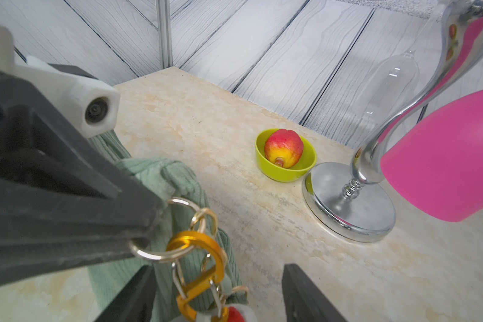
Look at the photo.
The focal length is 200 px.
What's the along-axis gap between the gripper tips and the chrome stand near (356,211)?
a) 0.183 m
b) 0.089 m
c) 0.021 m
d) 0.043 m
a)
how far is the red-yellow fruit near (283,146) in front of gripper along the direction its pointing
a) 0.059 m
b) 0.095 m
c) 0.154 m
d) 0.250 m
d)
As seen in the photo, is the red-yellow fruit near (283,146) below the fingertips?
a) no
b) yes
a)
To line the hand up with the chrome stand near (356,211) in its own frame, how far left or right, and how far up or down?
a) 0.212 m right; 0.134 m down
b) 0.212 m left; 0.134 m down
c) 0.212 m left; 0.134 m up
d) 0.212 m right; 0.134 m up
a)
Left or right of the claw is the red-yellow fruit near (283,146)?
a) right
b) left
a)
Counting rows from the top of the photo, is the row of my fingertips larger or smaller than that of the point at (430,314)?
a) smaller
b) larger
a)
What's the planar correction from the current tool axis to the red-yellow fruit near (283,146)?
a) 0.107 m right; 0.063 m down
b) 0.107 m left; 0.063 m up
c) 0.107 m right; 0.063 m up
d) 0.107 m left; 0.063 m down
a)
